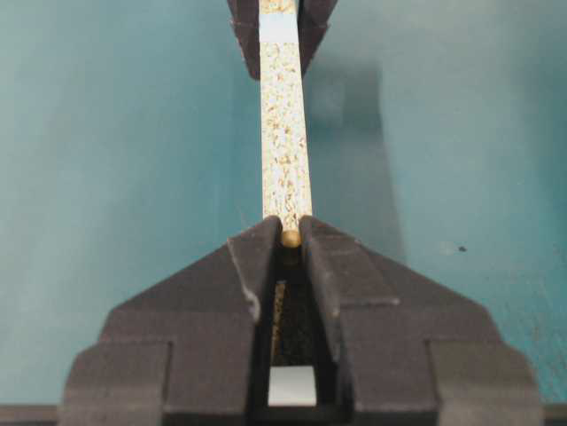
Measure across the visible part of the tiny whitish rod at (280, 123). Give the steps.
True size: about 1.3 cm
Endpoints: (261, 124), (305, 123)
Apparent size = sqrt((305 - 261)^2 + (124 - 123)^2) = 44 px
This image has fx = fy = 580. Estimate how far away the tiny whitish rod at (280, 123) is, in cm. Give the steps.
Depth = focal length * true size / apparent size = 580 * 1.3 / 44 = 17.1 cm
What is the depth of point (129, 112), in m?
0.22
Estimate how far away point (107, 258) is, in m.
0.18
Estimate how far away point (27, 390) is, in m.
0.16
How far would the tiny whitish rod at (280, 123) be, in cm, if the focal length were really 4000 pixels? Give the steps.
Depth = focal length * true size / apparent size = 4000 * 1.3 / 44 = 118.2 cm
